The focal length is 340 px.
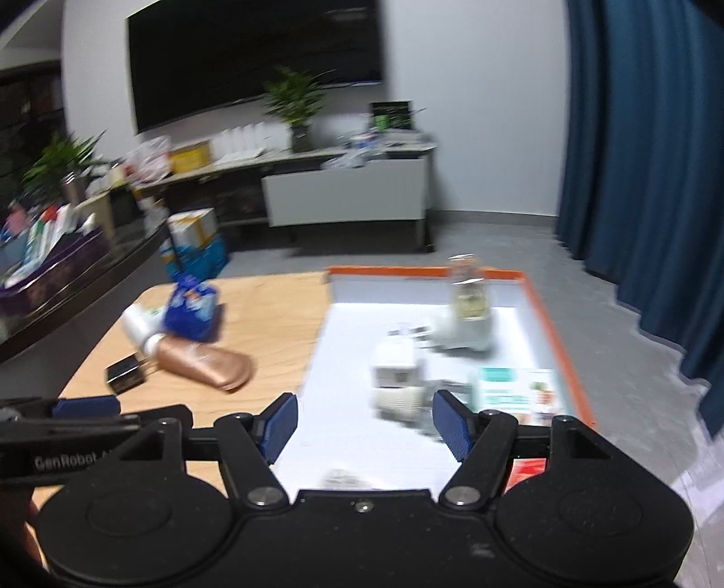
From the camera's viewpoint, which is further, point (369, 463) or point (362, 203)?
point (362, 203)

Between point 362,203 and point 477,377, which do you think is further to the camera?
point 362,203

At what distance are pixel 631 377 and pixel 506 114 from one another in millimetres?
1321

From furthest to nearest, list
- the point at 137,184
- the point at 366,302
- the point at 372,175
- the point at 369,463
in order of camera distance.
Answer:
the point at 137,184
the point at 372,175
the point at 366,302
the point at 369,463

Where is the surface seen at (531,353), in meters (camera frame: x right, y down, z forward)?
(0.171, 0.037, 0.315)

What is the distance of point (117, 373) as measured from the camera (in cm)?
29.8

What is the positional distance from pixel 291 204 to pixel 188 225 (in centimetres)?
43.2

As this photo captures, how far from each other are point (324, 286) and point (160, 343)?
229 mm

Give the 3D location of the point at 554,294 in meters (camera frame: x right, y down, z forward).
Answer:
(0.717, -0.087, 1.126)

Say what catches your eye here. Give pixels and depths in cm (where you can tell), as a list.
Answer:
- white plug [462, 333]: 30.0 cm
- white cube charger [394, 369]: 28.3 cm
- teal-and-white carton [512, 389]: 24.2 cm
- clear-capped bottle [469, 290]

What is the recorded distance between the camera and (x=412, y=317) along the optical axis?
38.0 centimetres

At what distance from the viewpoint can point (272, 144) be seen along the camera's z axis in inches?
59.58

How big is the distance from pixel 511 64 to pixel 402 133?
0.69 metres

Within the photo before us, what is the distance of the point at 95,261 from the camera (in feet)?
1.59

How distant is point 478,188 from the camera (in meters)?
1.61

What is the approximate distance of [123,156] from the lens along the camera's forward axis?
1.52 m

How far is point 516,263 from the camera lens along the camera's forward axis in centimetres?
133.1

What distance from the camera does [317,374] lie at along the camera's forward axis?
12.53 inches
